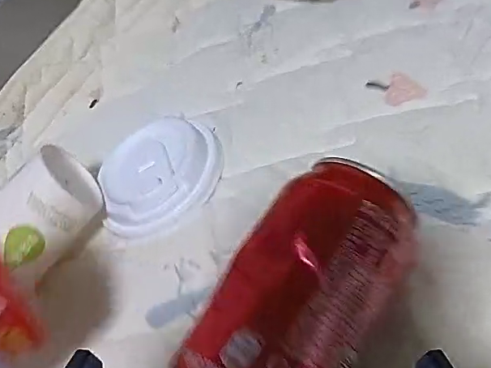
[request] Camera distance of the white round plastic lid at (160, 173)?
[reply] 310 mm
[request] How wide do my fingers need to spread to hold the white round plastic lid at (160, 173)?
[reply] 87 mm
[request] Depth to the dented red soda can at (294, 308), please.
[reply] 168 mm
